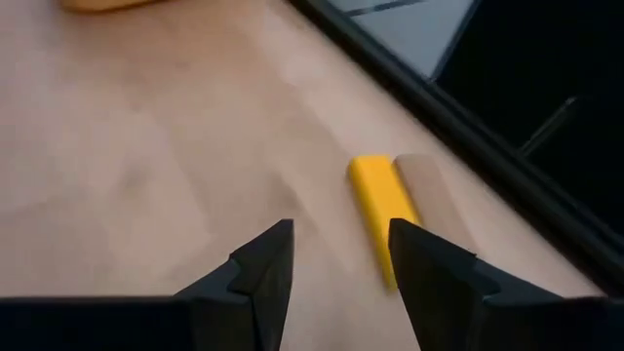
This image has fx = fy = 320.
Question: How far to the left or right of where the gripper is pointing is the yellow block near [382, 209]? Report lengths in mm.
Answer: Right 26 mm.

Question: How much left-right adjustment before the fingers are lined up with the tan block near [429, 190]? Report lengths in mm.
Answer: Right 55 mm.

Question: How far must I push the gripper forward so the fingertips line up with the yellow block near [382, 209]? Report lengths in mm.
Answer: 55 mm.

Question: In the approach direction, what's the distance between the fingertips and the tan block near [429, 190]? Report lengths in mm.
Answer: 69 mm.

